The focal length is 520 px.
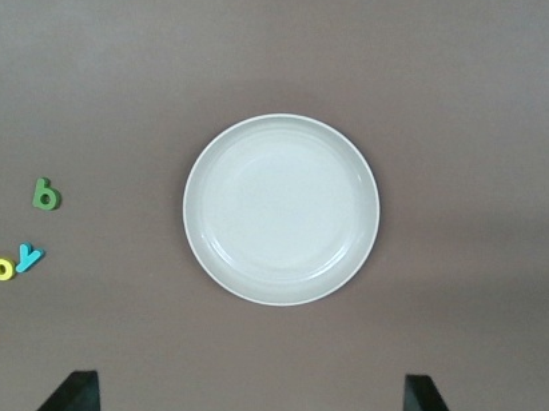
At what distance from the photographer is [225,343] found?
1.908 ft

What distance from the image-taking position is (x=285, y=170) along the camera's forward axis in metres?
0.535

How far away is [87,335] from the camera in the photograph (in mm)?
589

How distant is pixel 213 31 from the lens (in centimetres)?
51.8

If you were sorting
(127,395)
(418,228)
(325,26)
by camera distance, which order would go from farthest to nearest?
(127,395), (418,228), (325,26)

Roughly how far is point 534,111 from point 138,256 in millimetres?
443

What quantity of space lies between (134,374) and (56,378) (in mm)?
91

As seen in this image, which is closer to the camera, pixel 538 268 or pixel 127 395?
pixel 538 268

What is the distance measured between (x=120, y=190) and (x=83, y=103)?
0.097 meters

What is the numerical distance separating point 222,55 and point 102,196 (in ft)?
0.646

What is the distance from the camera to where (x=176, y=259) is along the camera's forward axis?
22.27 inches

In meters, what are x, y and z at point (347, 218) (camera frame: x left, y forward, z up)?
(-0.077, 0.539, -0.013)

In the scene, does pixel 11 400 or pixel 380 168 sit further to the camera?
pixel 11 400

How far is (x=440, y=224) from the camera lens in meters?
0.542

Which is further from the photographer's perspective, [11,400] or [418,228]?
[11,400]

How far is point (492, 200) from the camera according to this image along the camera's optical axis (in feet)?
1.752

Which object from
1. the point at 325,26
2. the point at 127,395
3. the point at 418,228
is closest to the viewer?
the point at 325,26

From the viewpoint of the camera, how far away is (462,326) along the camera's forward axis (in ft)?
1.843

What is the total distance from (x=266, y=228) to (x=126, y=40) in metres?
0.240

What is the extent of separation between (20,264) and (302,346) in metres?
0.321

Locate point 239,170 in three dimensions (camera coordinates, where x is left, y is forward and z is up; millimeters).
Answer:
(36, 537, 37)

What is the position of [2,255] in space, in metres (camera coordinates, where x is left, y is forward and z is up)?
(0.299, 0.576, -0.055)

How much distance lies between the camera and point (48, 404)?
0.130 m
